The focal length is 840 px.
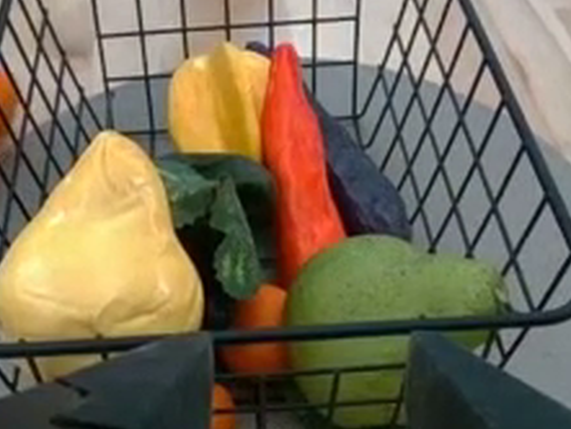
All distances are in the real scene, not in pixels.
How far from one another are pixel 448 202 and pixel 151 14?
0.283 meters

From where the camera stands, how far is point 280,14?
2.018ft

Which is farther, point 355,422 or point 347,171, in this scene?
point 347,171

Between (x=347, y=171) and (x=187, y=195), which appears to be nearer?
(x=187, y=195)

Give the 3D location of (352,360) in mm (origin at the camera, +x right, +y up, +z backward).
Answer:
(24, -54, -310)

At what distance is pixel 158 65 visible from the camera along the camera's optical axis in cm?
57.2

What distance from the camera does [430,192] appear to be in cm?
46.2

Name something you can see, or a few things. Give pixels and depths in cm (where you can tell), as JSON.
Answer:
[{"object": "eggplant", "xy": [368, 182], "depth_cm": 42.2}, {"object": "green pear", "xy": [383, 303]}, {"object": "orange carrot", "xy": [290, 148], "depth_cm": 40.7}]

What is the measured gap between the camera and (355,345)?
0.307 metres

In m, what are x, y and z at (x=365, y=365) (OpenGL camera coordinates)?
(0.026, -0.051, -0.283)

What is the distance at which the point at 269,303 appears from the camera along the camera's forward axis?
342 mm

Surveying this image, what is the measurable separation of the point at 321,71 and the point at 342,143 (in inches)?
5.24

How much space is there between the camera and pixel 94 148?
0.312 metres

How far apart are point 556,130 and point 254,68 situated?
198 millimetres

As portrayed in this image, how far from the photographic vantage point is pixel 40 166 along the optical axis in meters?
0.483

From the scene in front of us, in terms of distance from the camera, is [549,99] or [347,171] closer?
[347,171]

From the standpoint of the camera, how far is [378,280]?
32.8 centimetres

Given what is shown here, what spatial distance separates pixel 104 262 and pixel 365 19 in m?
0.383
